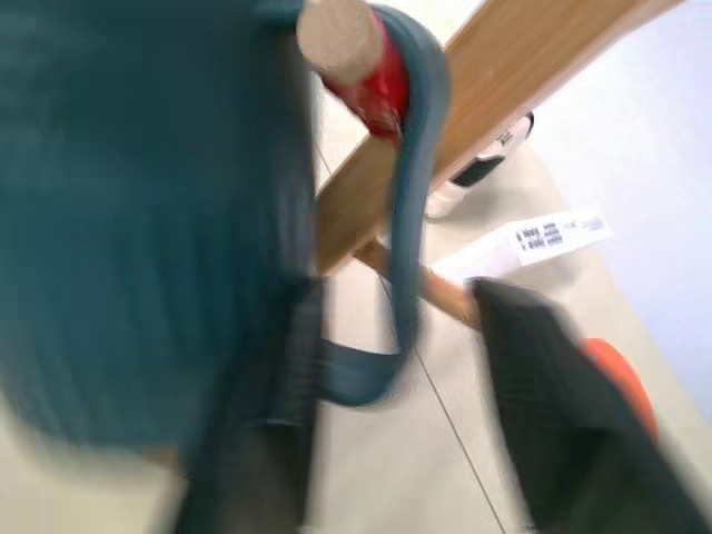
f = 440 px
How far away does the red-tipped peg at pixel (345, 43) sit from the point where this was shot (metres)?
Looks like 0.060 m.
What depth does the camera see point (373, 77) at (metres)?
That's 0.064 m.
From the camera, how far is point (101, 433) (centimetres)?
Roughly 8.5 cm.
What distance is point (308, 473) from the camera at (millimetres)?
Depth: 66 mm.
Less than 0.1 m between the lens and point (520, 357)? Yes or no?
yes
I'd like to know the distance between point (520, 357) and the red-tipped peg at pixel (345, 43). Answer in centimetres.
Best guess: 5.4 cm.
